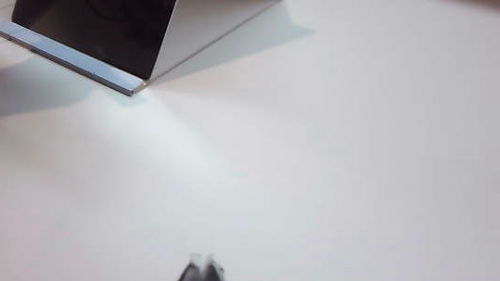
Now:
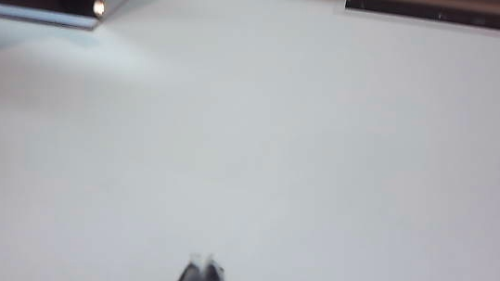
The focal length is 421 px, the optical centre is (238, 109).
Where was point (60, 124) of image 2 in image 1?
[241, 100]
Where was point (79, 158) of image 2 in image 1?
[259, 136]
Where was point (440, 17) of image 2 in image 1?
out of view
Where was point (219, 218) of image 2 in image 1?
[406, 228]
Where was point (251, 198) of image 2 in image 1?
[442, 215]
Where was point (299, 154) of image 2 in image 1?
[496, 177]
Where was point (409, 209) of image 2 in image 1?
out of view
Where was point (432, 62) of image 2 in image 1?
out of view
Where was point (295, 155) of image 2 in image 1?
[491, 177]
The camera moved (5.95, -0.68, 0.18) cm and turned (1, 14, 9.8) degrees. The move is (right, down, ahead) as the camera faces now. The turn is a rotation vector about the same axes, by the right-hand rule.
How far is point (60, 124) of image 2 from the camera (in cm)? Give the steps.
In image 1: (241, 100)
Lens distortion: small
Corrected for the turn = (241, 100) rotated by (-1, -14, -9.8) degrees = (136, 116)
Disparity in x = 136 − 60 = 76 px
Pixels from centre = 136 − 238 = -102 px
Depth = (focal length × move right − pixels from centre × move ahead) / disparity = (421 × 5.95 − (-102) × 0.18) / 76 = (2504.95 − (-18.36)) / 76 = 2523.31 / 76 = 33.2 cm
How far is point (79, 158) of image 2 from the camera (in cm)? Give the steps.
In image 1: (259, 136)
Lens distortion: small
Corrected for the turn = (259, 136) rotated by (-1, -14, -9.8) degrees = (161, 149)
Disparity in x = 161 − 79 = 82 px
Pixels from centre = 161 − 238 = -77 px
Depth = (focal length × move right − pixels from centre × move ahead) / disparity = (421 × 5.95 − (-77) × 0.18) / 82 = (2504.95 − (-13.86)) / 82 = 2518.81 / 82 = 30.7 cm
